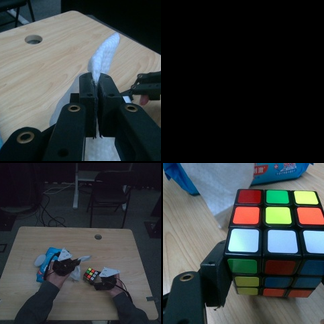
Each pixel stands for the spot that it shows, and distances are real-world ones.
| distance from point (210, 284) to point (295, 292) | 0.06 metres. |
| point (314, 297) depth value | 0.12 metres. |
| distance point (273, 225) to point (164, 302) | 0.06 metres. |
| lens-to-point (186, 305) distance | 0.05 metres. |
